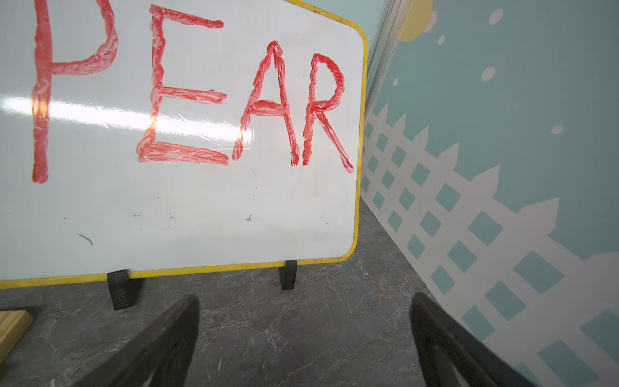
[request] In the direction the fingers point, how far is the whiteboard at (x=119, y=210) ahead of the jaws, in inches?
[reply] 3.9
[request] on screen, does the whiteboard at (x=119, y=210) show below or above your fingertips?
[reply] above
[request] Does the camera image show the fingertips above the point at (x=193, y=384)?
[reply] yes
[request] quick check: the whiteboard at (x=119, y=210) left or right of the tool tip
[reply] left
